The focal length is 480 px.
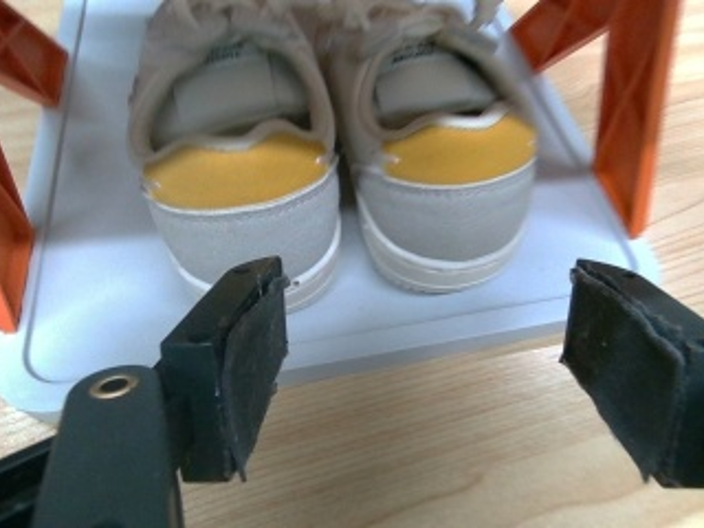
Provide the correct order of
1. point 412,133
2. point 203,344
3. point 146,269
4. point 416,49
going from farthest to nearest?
point 146,269 > point 416,49 > point 412,133 > point 203,344

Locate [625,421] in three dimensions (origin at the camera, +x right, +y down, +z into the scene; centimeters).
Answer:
(4.7, 2.7, 7.9)

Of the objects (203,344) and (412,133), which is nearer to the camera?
(203,344)

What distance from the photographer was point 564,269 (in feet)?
0.597

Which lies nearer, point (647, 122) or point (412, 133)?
point (412, 133)

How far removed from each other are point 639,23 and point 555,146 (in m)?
0.059

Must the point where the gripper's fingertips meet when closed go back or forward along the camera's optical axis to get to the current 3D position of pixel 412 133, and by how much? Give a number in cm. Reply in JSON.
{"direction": "forward", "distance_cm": 2.3}

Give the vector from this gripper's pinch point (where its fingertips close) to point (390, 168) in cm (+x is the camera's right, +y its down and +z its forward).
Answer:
(-0.5, -3.5, 3.0)

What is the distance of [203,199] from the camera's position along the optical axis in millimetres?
126

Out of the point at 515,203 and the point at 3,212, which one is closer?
the point at 515,203

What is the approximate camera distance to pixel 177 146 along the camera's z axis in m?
0.123

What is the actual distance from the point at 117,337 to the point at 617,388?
150 millimetres

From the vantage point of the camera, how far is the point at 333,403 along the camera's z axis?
0.164 metres

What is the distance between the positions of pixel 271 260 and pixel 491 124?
73 mm

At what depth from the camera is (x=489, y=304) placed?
174 mm

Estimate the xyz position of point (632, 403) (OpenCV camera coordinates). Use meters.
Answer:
(0.047, 0.024, 0.077)

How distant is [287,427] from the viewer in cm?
15.9

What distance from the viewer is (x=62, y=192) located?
0.195m

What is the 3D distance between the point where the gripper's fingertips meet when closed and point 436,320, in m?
0.062

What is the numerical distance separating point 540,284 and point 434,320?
45 millimetres

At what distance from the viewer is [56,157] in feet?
0.667

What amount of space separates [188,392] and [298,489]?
9.5cm

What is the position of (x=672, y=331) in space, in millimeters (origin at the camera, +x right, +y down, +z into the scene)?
(49, 10, 69)

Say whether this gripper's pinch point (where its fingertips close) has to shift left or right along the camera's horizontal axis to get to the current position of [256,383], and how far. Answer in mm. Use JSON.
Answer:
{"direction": "left", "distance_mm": 34}

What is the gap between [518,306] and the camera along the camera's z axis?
17.3 cm

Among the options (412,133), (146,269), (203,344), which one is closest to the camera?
(203,344)

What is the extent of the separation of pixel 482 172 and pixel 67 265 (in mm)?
149
